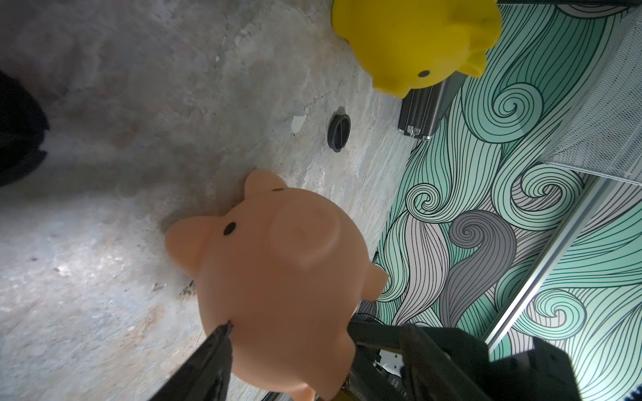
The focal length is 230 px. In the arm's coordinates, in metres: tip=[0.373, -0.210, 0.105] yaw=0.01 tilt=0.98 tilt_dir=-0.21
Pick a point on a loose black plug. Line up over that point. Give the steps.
Loose black plug: at (338, 134)
Spot straight below the gripper: (292, 313)
Error right in the image ≈ 0.170 m
Error up in the image ≈ 0.008 m
Image right, in the arm's axes = (cos(yaw), sin(yaw)) = (cos(0.01), sin(0.01)) = (1.000, 0.010)
Image up, in the arm's axes = (-sin(yaw), cos(yaw)) = (-0.010, 1.000)
Move = error right * image right + error up * image up = 0.170 * (1.000, 0.010) + 0.008 * (-0.010, 1.000) = (0.170, 0.010) m
Target = tip + move = (0.373, -0.210) + (0.170, 0.010) = (0.543, -0.200) m
Length of the move = sqrt(0.170^2 + 0.010^2) = 0.170 m
Lined up before the move (within 0.02 m)? 0.170 >= 0.02, so no
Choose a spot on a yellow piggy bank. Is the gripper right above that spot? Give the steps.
Yellow piggy bank: at (416, 38)
Spot straight below the gripper: (292, 313)
Error right in the image ≈ 0.143 m
Error up in the image ≈ 0.091 m
Image right, in the arm's axes = (cos(yaw), sin(yaw)) = (cos(0.01), sin(0.01)) = (1.000, 0.010)
Image up, in the arm's axes = (-sin(yaw), cos(yaw)) = (-0.010, 1.000)
Move = error right * image right + error up * image up = 0.143 * (1.000, 0.010) + 0.091 * (-0.010, 1.000) = (0.142, 0.092) m
Target = tip + move = (0.373, -0.210) + (0.142, 0.092) = (0.515, -0.118) m
Length of the move = sqrt(0.142^2 + 0.092^2) = 0.169 m
Lined up (within 0.02 m)? 0.169 >= 0.02, so no
